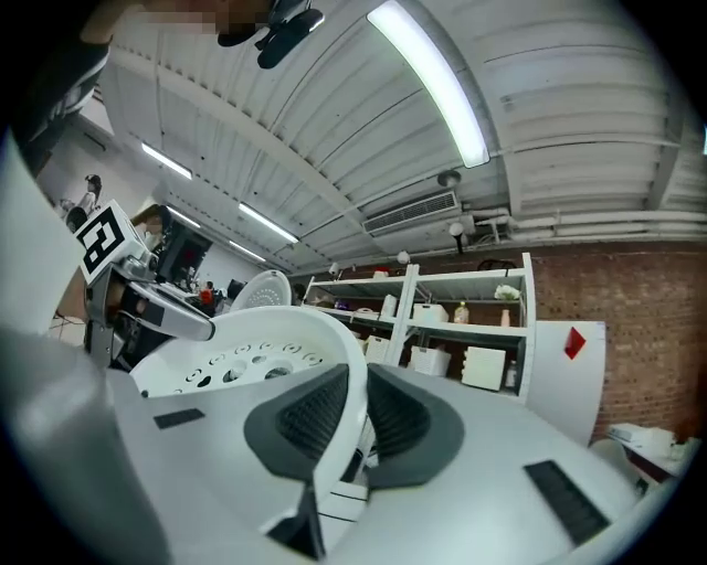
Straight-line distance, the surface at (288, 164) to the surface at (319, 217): 3.8 ft.
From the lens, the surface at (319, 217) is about 8.8 ft away.
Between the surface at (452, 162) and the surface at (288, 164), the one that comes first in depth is the surface at (452, 162).
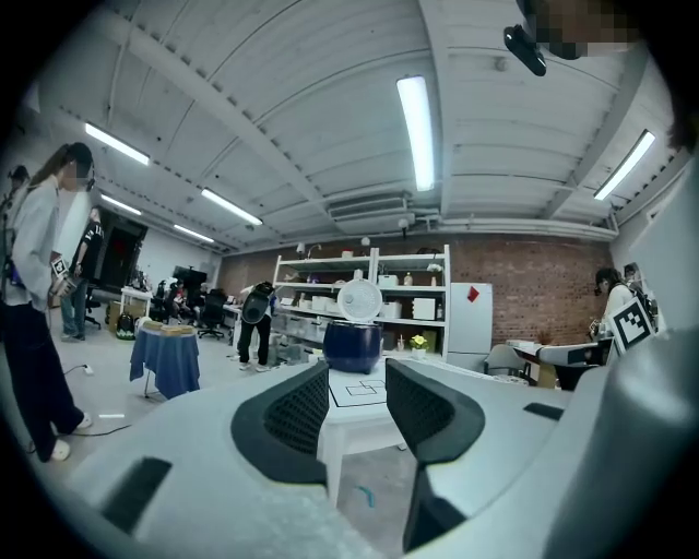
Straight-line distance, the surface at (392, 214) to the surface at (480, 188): 4.4 ft.
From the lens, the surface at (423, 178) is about 4.9 ft away.
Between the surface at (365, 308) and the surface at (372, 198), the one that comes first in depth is the surface at (365, 308).
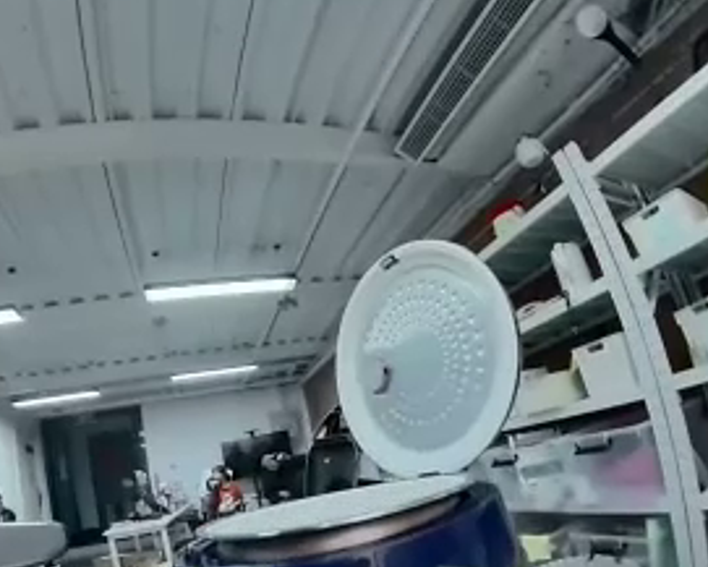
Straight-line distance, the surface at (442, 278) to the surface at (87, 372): 17.8 ft.
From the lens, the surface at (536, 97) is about 6.4 ft away.
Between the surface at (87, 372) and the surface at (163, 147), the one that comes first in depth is the surface at (163, 147).
